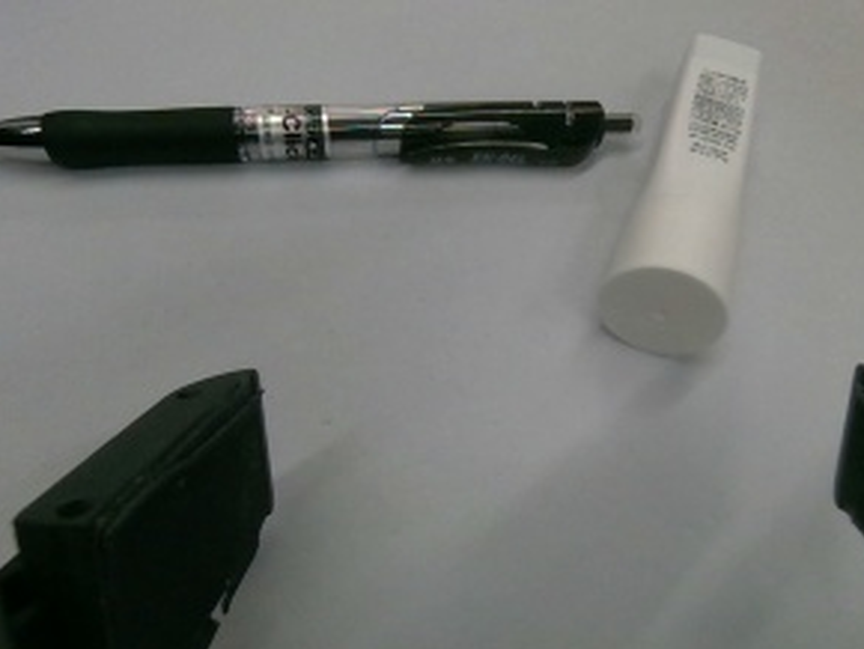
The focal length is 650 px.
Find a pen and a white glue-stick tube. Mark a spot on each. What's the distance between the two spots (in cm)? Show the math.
Pen: at (451, 132), depth ≈ 15.1 cm
White glue-stick tube: at (668, 281), depth ≈ 11.9 cm
Gap in the image plane ≈ 5.7 cm
Depth gap = 15.1 - 11.9 = 3.2 cm
Distance = √(gap in the image plane² + depth gap²) = √(5.7² + 3.2²) = 6.5 cm
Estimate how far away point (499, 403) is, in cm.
12.5
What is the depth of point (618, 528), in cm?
11.5
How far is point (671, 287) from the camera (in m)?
0.120
